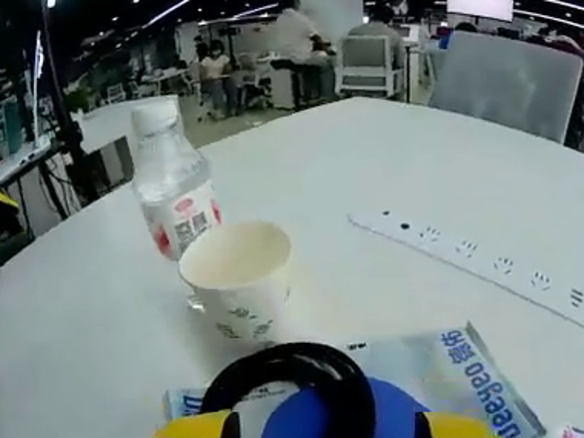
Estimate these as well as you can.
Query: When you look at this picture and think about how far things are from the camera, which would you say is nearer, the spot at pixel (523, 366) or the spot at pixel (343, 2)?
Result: The spot at pixel (523, 366)
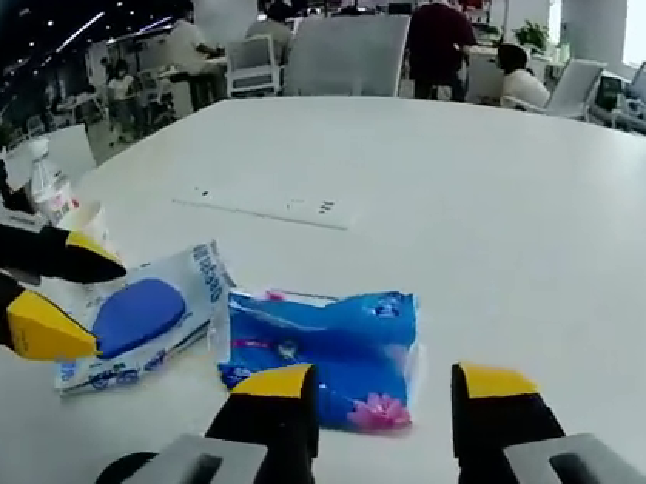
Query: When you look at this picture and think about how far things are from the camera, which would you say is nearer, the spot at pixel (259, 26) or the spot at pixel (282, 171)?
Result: The spot at pixel (282, 171)
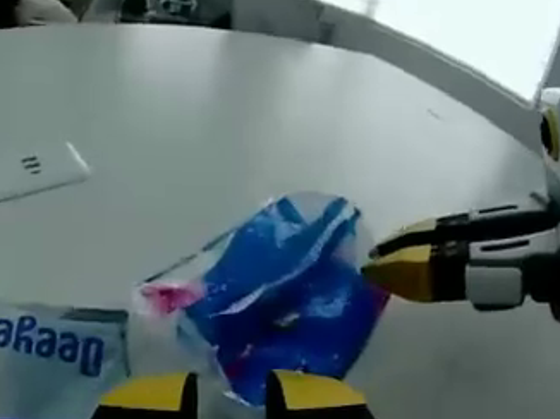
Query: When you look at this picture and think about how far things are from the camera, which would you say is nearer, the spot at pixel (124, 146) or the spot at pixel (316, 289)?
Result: The spot at pixel (316, 289)
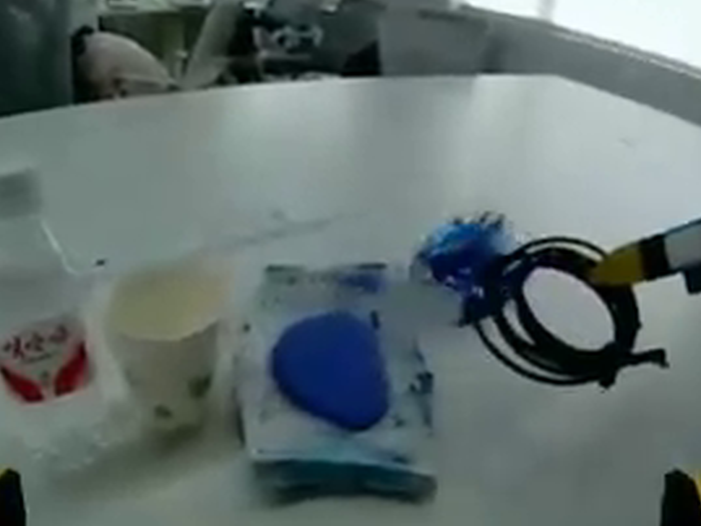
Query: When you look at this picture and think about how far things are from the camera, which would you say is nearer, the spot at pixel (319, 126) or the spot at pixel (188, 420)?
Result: The spot at pixel (188, 420)
